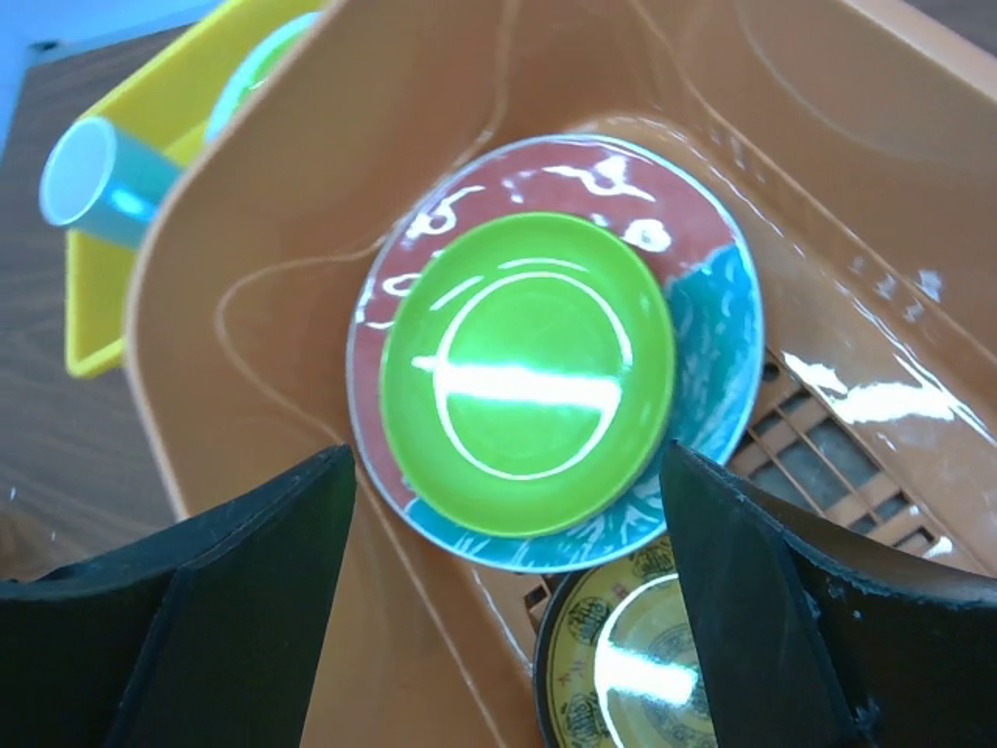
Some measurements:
To be level with the tray @ (860, 198), the gripper must still advance 106 mm.
The yellow plate @ (617, 681) lies roughly 178 mm from the fingertips.
The TCP must translate sideways to align with the tray @ (860, 198), by 125 mm right.
